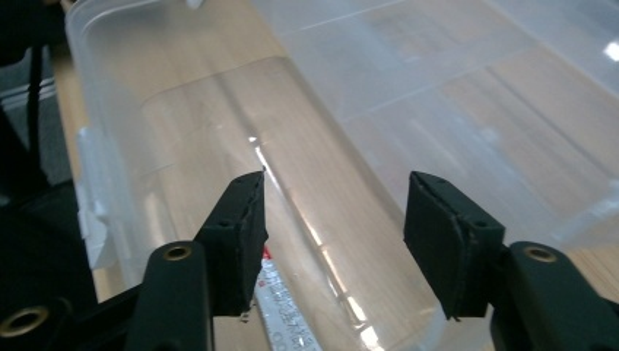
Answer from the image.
depth at the box near 175,125 - 30.7 cm.
the surface at 394,263–the box near 175,125 distance - 23.7 cm.
the tube near 282,310 distance from lens - 22.7 cm.
